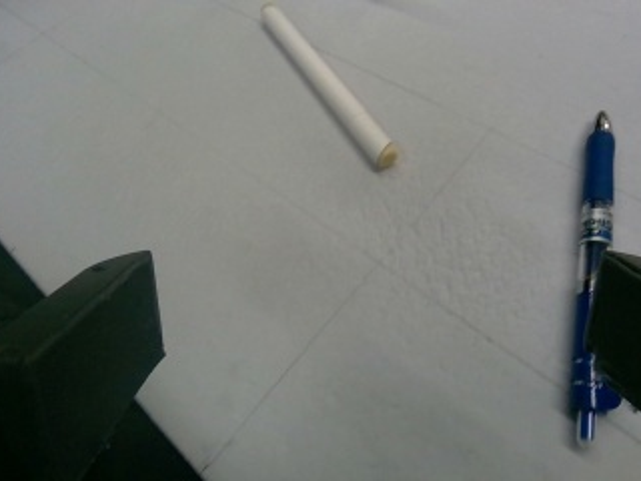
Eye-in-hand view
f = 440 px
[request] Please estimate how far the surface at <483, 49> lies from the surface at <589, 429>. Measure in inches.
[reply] approximately 7.9in
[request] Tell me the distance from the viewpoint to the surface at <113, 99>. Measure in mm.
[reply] approximately 272mm
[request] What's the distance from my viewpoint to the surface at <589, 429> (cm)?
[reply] approximately 14.8cm
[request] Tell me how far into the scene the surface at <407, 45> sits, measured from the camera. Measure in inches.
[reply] approximately 10.0in
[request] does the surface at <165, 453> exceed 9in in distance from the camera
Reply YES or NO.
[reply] NO
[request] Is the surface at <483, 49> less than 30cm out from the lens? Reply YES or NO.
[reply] YES
